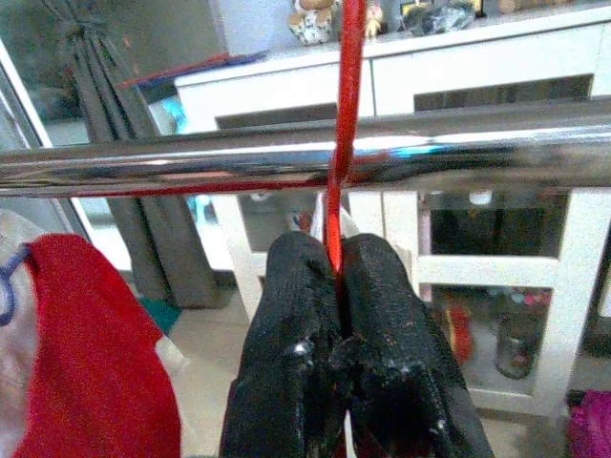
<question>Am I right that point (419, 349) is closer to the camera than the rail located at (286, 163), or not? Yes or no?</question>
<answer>Yes.</answer>
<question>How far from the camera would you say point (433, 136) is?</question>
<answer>Around 9.6 centimeters.</answer>
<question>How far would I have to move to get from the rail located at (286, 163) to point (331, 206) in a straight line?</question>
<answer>Around 2.5 centimeters.</answer>
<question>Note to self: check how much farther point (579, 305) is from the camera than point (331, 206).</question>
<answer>Around 63.3 centimeters.</answer>
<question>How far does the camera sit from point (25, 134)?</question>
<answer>Around 139.6 centimeters.</answer>
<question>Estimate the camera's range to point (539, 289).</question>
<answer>Around 76.8 centimeters.</answer>
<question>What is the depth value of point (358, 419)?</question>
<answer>Around 6.2 centimeters.</answer>
